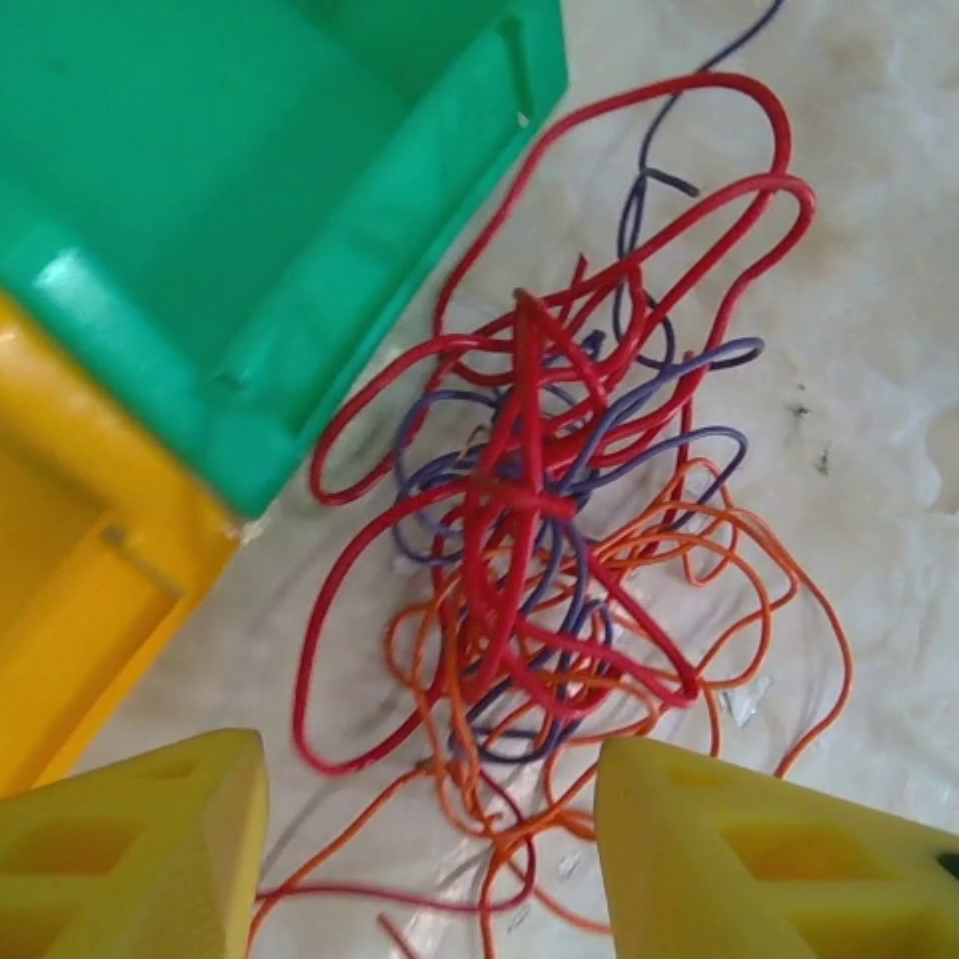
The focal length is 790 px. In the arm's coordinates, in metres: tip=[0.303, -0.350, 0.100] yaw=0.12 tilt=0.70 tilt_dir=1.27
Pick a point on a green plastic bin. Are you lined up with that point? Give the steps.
Green plastic bin: at (214, 188)
Spot straight below the gripper: (310, 705)
Gap right in the image ≈ -0.026 m
Gap up in the image ≈ 0.112 m
Image right, in the arm's axes = (cos(yaw), sin(yaw)) = (cos(0.12), sin(0.12)) = (0.993, 0.120)
Image up, in the arm's axes = (-sin(yaw), cos(yaw)) = (-0.120, 0.993)
Move = gap right × image right + gap up × image up = -0.026 × (0.993, 0.120) + 0.112 × (-0.120, 0.993) = (-0.039, 0.108) m
New position = tip + move = (0.303, -0.350) + (-0.039, 0.108) = (0.264, -0.242) m
Distance to move = √((-0.039)² + 0.108²) = 0.115 m
Lined up (within 0.02 m)? 0.115 ≥ 0.02, so no
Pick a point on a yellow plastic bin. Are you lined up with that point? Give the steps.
Yellow plastic bin: at (6, 550)
Spot straight below the gripper: (310, 705)
Gap right in the image ≈ -0.061 m
Gap up in the image ≈ 0.030 m
Image right, in the arm's axes = (cos(yaw), sin(yaw)) = (cos(0.12), sin(0.12)) = (0.993, 0.120)
Image up, in the arm's axes = (-sin(yaw), cos(yaw)) = (-0.120, 0.993)
Move = gap right × image right + gap up × image up = -0.061 × (0.993, 0.120) + 0.030 × (-0.120, 0.993) = (-0.064, 0.022) m
New position = tip + move = (0.303, -0.350) + (-0.064, 0.022) = (0.239, -0.328) m
Distance to move = √((-0.064)² + 0.022²) = 0.068 m
Lined up (within 0.02 m)? 0.068 ≥ 0.02, so no
